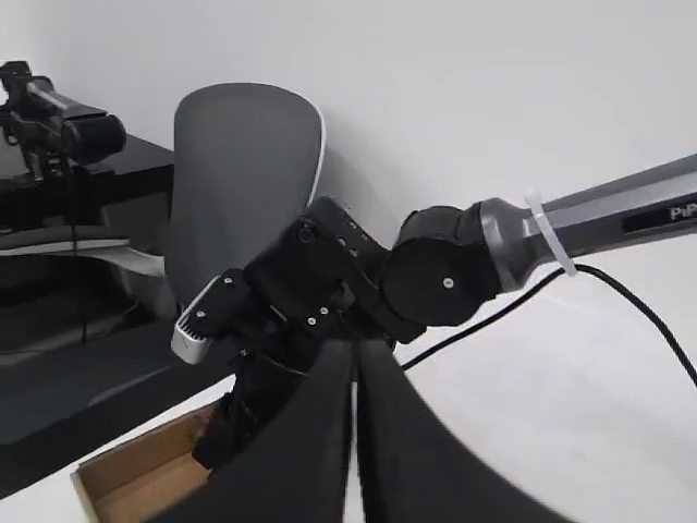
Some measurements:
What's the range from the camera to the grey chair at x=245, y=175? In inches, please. 38.5
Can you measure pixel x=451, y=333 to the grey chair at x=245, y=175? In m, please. 0.481
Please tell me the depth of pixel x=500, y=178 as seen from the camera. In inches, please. 32.5
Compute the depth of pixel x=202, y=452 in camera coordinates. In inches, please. 16.7
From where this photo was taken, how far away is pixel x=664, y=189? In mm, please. 304
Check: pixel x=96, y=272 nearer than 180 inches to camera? yes
